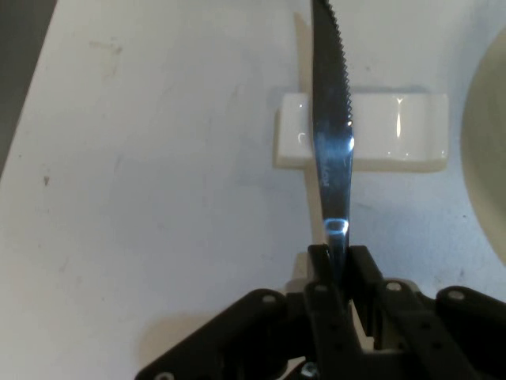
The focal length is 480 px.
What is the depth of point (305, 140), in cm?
21.7
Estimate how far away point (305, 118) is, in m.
0.219
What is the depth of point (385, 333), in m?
0.124
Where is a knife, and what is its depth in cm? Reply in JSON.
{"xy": [333, 131], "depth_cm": 18.2}
